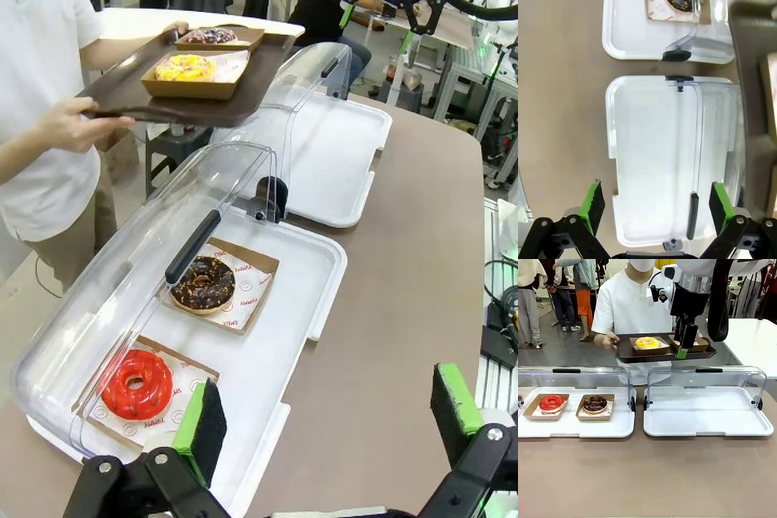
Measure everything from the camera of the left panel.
Q: Does the gap between the lens and the red donut at pixel x=136, y=382 exceed 18cm?
a. No
b. Yes
A: b.
Q: Roughly how much farther back than the point at x=148, y=291 is the point at x=187, y=385?
a. 10.6cm
b. 85.0cm
c. 42.4cm
d. 21.2cm
A: a.
Q: Pick the farther one: the point at x=501, y=234 or the point at x=13, y=480.
a. the point at x=501, y=234
b. the point at x=13, y=480
A: a.
Q: What's the length of the vector from the point at x=251, y=463 to the red donut at pixel x=136, y=382?
a. 16.4cm
b. 10.2cm
c. 6.3cm
A: a.
Q: Give the depth of the point at x=52, y=454 relative to the camera.
a. 6.8cm
b. 22.0cm
c. 39.6cm
d. 12.2cm
A: c.
Q: Check: the point at x=334, y=473 nearer than 20cm to camera?
a. Yes
b. No
A: b.
Q: I need the actual distance from the point at x=148, y=291 to the point at x=187, y=385, not the on-screen one.
a. 16.3cm
b. 28.0cm
c. 48.0cm
d. 9.5cm
A: a.
Q: Give an estimate of the distance between the point at x=13, y=480 and the point at x=501, y=234.
a. 194.0cm
b. 39.6cm
c. 67.3cm
d. 114.3cm
A: d.
